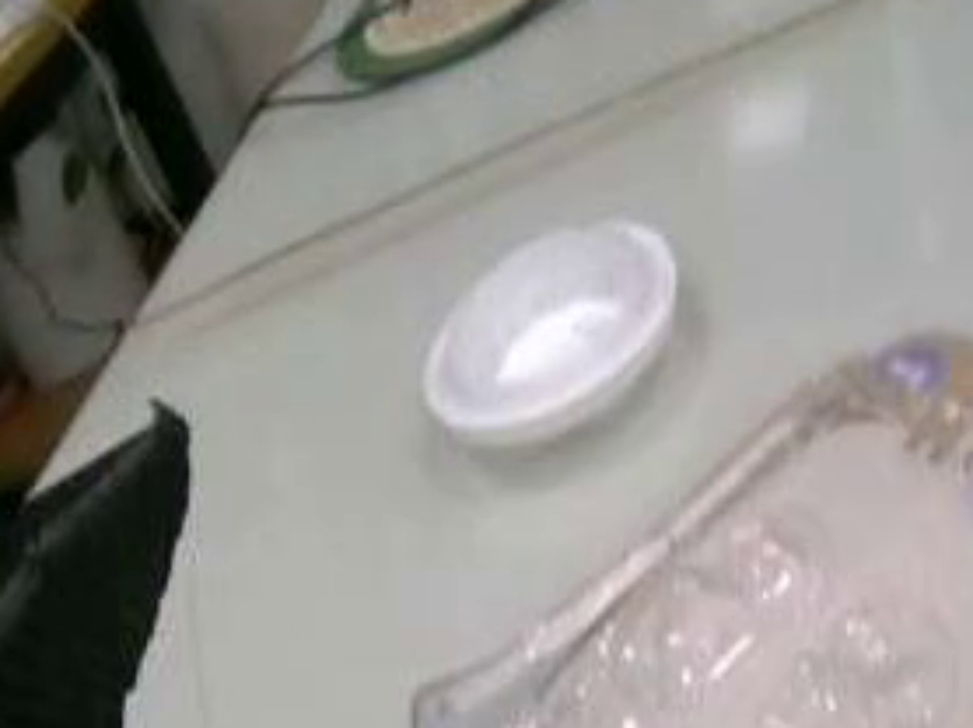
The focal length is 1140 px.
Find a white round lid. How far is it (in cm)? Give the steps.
Position in the image: (561, 323)
Opposite edges: (455, 434), (657, 231)
Size in pixels = sqrt((657 - 455)^2 + (434 - 231)^2) = 286 px
Real size ≈ 9.4 cm
Distance = focal length * real size / size in pixels = 1140 * 9.4 / 286 = 37.5 cm
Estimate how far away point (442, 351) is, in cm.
41.5
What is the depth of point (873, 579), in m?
0.28
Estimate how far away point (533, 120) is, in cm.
55.0
